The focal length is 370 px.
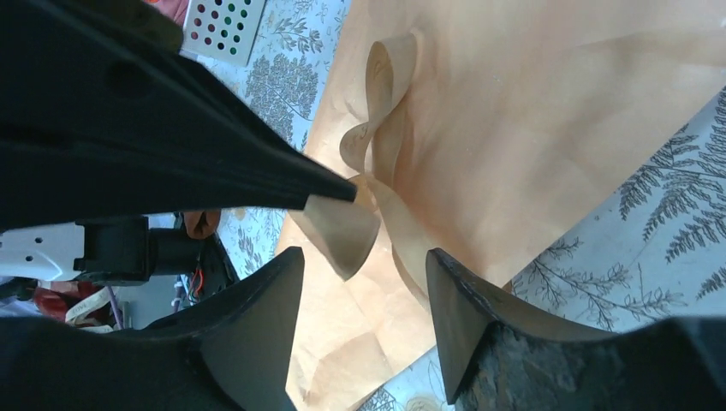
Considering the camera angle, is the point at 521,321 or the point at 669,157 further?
the point at 669,157

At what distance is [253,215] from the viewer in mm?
427

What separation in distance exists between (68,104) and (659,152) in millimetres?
219

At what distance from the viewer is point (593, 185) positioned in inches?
5.67

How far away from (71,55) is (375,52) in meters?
0.154

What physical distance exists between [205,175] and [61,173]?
0.100 ft

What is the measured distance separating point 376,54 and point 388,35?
0.117 ft

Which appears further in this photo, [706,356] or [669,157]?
[669,157]

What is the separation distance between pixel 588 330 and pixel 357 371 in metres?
0.193

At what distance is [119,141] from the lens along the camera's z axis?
0.083 metres

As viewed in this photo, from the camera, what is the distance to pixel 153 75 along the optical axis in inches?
3.23

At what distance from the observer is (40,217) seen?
78 mm

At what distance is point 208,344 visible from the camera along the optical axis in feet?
0.204

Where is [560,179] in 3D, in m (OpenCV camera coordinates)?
(0.081, -0.013, 0.154)

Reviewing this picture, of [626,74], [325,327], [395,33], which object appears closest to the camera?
[626,74]

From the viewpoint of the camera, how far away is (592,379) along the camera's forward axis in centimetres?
4.6

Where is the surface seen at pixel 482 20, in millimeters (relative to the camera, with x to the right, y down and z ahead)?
(56, -92, 179)

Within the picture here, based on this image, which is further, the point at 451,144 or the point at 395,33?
the point at 395,33

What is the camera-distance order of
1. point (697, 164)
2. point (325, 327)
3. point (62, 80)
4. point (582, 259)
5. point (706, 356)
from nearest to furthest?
1. point (706, 356)
2. point (62, 80)
3. point (697, 164)
4. point (582, 259)
5. point (325, 327)

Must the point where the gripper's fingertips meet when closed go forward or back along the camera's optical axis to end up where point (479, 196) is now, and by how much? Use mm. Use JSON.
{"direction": "forward", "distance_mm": 35}

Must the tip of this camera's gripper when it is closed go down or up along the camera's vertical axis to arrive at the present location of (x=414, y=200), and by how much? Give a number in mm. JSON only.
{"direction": "up", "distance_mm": 23}

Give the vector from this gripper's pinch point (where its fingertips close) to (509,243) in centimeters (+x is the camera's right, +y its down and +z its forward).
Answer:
(6.7, -0.3, 2.2)

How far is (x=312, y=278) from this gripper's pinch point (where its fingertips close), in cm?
14.0

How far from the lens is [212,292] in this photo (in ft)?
1.522

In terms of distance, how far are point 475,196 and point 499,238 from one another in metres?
0.024

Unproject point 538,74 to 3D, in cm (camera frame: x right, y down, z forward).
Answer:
(7.6, -6.0, 16.2)

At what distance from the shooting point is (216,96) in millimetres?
126
